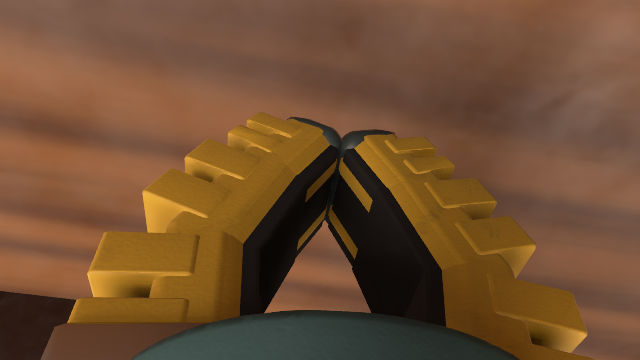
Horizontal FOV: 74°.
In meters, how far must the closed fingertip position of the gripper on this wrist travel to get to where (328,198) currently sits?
0.004

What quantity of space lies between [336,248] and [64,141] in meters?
0.142

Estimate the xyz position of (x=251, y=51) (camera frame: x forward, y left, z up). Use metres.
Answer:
(0.164, 0.027, 0.050)

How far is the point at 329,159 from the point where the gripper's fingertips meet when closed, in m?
0.015

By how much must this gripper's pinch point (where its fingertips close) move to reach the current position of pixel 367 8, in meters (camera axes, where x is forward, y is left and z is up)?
(0.034, -0.014, 0.065)

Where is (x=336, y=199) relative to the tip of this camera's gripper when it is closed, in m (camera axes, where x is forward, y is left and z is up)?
(0.000, -0.001, -0.003)

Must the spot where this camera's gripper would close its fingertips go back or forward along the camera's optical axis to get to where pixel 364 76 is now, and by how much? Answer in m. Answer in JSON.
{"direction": "forward", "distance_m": 0.050}

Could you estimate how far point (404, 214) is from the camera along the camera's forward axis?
0.092 metres

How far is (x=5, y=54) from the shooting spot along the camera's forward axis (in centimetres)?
16.8

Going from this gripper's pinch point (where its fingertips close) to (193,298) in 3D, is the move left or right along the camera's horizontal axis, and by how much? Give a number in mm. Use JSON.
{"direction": "left", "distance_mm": 23}

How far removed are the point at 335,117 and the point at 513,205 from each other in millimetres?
100

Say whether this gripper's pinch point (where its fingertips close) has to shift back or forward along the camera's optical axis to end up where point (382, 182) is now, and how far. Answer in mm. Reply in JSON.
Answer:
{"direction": "back", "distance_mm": 18}

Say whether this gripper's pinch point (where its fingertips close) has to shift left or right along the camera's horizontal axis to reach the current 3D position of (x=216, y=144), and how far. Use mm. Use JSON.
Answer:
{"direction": "left", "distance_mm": 27}

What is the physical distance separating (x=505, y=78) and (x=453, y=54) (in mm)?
24

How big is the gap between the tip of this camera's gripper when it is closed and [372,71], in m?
0.069

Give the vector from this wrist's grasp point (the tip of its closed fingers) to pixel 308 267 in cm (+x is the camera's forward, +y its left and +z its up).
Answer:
(12.1, 1.0, -4.7)

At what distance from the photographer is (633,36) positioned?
15.6 cm

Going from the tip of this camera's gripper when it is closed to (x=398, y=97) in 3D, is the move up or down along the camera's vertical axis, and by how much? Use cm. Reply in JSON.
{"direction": "up", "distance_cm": 3.7}

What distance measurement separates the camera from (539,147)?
186 millimetres

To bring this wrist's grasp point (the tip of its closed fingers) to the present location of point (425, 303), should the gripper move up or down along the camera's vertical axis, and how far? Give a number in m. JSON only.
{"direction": "down", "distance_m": 0.019}
